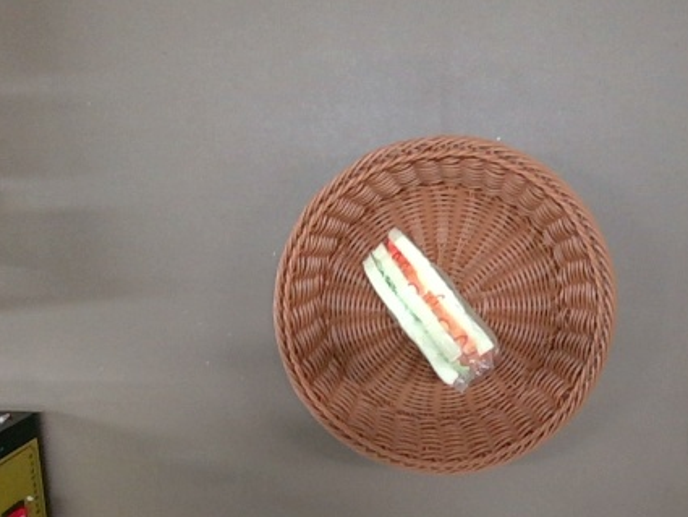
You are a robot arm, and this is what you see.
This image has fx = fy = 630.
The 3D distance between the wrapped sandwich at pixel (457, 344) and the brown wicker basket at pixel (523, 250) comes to 5 inches.
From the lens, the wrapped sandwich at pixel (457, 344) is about 19 inches away.
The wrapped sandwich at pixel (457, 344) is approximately 2 inches in width.
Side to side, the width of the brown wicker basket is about 11 inches.
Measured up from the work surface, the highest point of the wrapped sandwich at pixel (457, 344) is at 5 inches.
